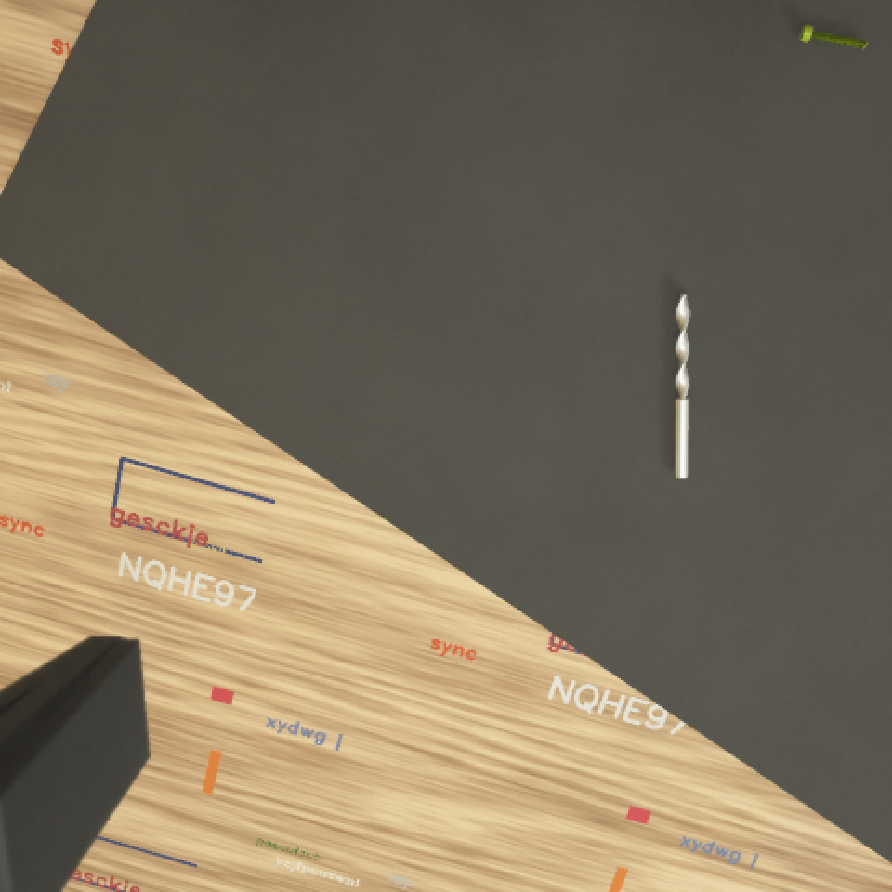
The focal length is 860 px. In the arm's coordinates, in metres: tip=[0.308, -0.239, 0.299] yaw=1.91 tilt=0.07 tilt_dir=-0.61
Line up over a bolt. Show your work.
Bolt: at (820, 36)
Where the gripper would land: (554, 334)
Error right in the image ≈ 0.098 m
Error up in the image ≈ 0.117 m
Image right, in the arm's axes = (cos(yaw), sin(yaw)) = (cos(1.91), sin(1.91)) = (-0.333, 0.943)
Image up, in the arm's axes = (-sin(yaw), cos(yaw)) = (-0.943, -0.333)
Move = error right · image right + error up · image up = 0.098 · (-0.333, 0.943) + 0.117 · (-0.943, -0.333) = (-0.143, 0.053) m
Target = tip + move = (0.308, -0.239) + (-0.143, 0.053) = (0.165, -0.186) m
Distance to move = √((-0.143)² + 0.053²) = 0.153 m
Already lined up (within 0.02 m)? 0.153 ≥ 0.02, so no
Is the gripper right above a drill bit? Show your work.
Drill bit: at (682, 393)
Where the gripper would land: (554, 334)
Error right in the image ≈ 0.056 m
Error up in the image ≈ -0.024 m
Image right, in the arm's axes = (cos(yaw), sin(yaw)) = (cos(1.91), sin(1.91)) = (-0.333, 0.943)
Image up, in the arm's axes = (-sin(yaw), cos(yaw)) = (-0.943, -0.333)
Move = error right · image right + error up · image up = 0.056 · (-0.333, 0.943) + (-0.024) · (-0.943, -0.333) = (0.004, 0.061) m
Target = tip + move = (0.308, -0.239) + (0.004, 0.061) = (0.312, -0.178) m
Distance to move = √(0.004² + 0.061²) = 0.061 m
Lined up (within 0.02 m)? 0.061 ≥ 0.02, so no
